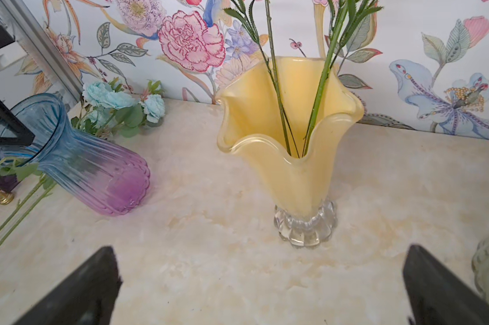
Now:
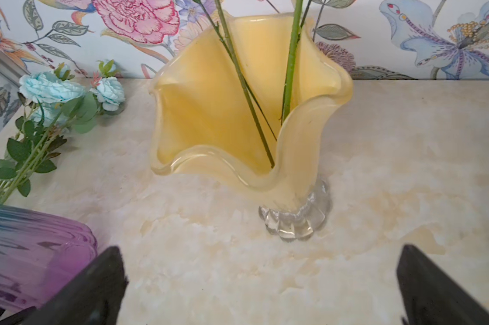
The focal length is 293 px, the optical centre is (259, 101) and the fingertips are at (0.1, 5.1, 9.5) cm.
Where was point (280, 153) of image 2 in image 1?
[311, 147]
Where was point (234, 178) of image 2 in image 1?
[277, 159]
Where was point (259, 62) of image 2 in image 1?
[294, 91]
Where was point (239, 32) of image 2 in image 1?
[283, 67]
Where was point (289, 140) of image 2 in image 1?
[317, 139]
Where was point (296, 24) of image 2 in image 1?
[327, 66]
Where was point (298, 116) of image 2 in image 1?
[324, 124]
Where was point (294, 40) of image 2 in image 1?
[324, 77]
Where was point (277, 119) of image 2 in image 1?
[302, 136]
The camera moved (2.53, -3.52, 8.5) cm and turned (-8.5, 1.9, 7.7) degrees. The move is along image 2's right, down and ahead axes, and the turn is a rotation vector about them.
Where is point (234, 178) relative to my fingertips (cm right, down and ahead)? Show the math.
In image 1: (277, 159)
Lens distortion: small
Corrected for the turn = (277, 159) rotated by (8.5, -1.9, -7.7) degrees = (272, 113)
Shift in y = 113 - 178 = -65 px
Pixels from centre = 113 - 101 = 12 px
Depth = (focal length * move down - pixels from centre * move ahead) / shift = (293 * (-3.52) - 12 * 8.5) / (-65) = (-1031.36 - 102) / (-65) = -1133.36 / (-65) = 17.4 cm
Right of the camera ~ -1.5 cm
Down from the camera ~ 4.3 cm
Offset = (right, down, depth) - fingertips = (-1.5, 4.3, 17.4) - (0.1, 5.1, 9.5) = (-1.6, -0.8, 7.9) cm
Between the fingers? no
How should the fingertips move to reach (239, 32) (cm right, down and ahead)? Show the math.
In image 1: (283, 67)
Lens distortion: small
Corrected for the turn = (283, 67) rotated by (8.5, -1.9, -7.7) degrees = (266, 20)
Shift in x = 266 - 239 = 27 px
Pixels from centre = 266 - 259 = 7 px
Depth = (focal length * move right - pixels from centre * move ahead) / shift = (293 * 2.53 - 7 * 8.5) / 27 = (741.29 - 59.5) / 27 = 681.79 / 27 = 25.3 cm
Right of the camera ~ -1.7 cm
Down from the camera ~ -5.5 cm
Offset = (right, down, depth) - fingertips = (-1.7, -5.5, 25.3) - (0.1, 5.1, 9.5) = (-1.8, -10.6, 15.8) cm
Between the fingers? no
